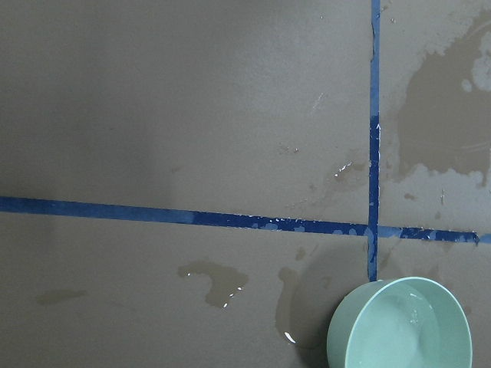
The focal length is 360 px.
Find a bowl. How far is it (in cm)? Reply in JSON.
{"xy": [406, 322], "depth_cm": 30.8}
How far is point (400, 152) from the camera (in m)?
0.333
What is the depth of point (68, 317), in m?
0.233
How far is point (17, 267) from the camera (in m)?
0.226
